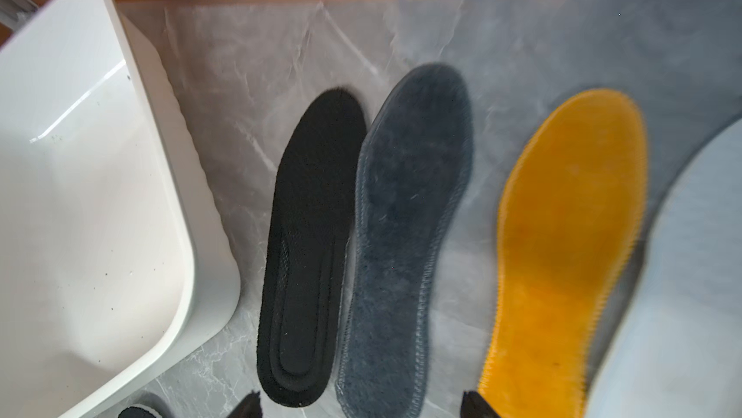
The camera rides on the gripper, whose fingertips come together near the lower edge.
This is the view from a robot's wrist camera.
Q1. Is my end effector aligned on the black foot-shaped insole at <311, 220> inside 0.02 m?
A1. No.

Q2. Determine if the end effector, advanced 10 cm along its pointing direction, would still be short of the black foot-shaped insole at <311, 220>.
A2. Yes.

